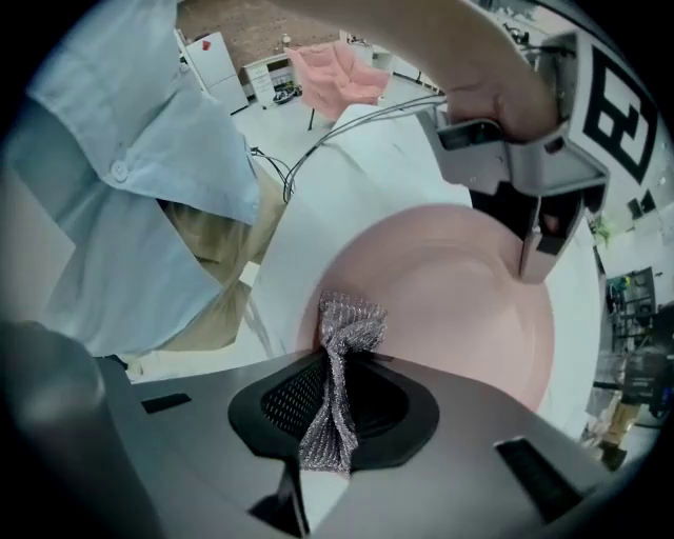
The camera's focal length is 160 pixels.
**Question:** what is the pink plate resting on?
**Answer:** a white table

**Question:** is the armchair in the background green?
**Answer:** no, it's pink

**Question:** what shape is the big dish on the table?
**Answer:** round

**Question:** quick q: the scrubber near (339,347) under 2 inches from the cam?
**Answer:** no

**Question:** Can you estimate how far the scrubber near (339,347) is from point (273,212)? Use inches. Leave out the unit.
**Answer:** 9.5

